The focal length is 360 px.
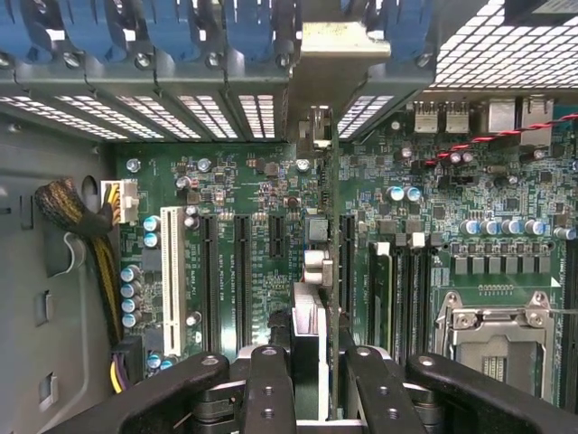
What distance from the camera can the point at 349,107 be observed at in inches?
5.17

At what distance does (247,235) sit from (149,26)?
13.8cm

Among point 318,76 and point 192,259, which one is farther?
point 192,259

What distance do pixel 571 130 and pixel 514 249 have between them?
8.0 cm

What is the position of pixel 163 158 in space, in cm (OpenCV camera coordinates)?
(-7.4, -3.7, 20.9)

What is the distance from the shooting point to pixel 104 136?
184 millimetres

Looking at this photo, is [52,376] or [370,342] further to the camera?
[370,342]

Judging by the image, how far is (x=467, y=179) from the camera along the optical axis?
202 millimetres

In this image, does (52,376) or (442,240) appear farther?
(442,240)

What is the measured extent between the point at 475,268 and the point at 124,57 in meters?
0.208

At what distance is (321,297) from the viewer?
140mm

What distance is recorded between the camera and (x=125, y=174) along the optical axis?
209 millimetres

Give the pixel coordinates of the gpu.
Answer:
[331, 218]

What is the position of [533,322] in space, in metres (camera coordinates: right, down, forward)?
(0.150, 0.062, 0.216)

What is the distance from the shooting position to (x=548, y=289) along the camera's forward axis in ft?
0.722

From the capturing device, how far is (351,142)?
212mm

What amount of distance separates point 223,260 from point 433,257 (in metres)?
0.127

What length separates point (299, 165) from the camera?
210mm
